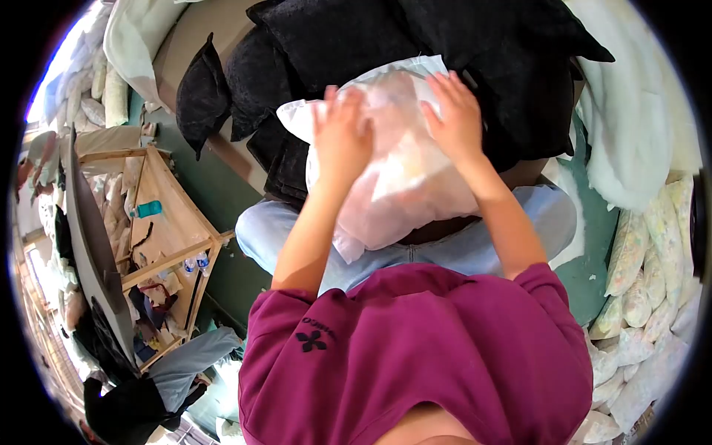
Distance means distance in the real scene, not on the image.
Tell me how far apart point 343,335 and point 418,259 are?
0.286 m

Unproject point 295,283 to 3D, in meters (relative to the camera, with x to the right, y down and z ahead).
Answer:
(-0.101, 0.088, 0.336)

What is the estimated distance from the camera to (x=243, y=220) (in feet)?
1.650

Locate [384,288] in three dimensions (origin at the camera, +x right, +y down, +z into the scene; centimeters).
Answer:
(4.5, 11.8, 42.2)

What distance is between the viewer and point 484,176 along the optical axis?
31.3 cm

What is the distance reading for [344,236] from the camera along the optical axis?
486 millimetres

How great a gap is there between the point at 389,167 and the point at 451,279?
0.762ft

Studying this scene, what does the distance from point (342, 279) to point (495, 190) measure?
36.2 cm

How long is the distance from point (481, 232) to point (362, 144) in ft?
1.113

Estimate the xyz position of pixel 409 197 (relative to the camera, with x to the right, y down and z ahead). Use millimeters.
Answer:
(88, -54, 406)

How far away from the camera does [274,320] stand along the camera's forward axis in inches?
11.00

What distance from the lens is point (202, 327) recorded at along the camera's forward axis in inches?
54.54

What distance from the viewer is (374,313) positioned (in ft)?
1.094

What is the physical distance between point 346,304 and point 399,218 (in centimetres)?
19.3

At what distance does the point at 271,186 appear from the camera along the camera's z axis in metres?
0.552

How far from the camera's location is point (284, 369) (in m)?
0.203

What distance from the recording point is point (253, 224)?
0.486m
